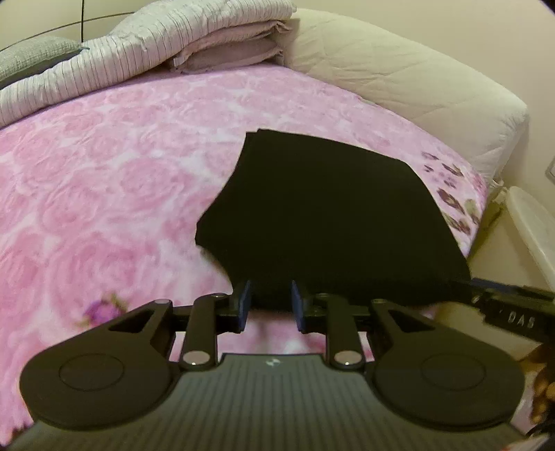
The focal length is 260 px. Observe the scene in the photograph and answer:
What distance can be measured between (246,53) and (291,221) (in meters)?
0.805

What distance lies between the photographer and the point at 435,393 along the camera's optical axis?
4.1 centimetres

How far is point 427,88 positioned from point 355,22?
36.0 cm

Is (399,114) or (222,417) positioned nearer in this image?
(222,417)

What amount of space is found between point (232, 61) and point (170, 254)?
770 millimetres

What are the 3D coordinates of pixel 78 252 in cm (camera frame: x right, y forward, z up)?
(-19.0, 19.7, -2.7)

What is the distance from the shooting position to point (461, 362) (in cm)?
4.7

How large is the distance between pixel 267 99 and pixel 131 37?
1.443 ft

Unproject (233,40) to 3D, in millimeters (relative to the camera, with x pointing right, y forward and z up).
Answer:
(-143, 704, 612)

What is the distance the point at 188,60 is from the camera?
2.149 ft

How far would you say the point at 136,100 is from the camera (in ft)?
1.579

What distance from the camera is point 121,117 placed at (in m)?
0.416

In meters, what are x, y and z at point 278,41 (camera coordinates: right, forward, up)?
(0.005, 0.816, 0.695)

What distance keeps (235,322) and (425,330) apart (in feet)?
0.220

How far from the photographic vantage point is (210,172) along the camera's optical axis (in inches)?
12.65

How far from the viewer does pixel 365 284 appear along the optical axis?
0.186 meters

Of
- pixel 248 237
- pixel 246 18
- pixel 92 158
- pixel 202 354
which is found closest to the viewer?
pixel 202 354

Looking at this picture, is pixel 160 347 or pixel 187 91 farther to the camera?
pixel 187 91

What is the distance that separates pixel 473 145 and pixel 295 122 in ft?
1.615

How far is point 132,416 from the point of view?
0.117 feet

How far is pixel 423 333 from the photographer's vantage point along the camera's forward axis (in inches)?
2.46

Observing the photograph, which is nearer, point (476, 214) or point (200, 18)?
point (476, 214)

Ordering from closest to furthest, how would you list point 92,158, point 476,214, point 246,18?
point 92,158
point 476,214
point 246,18
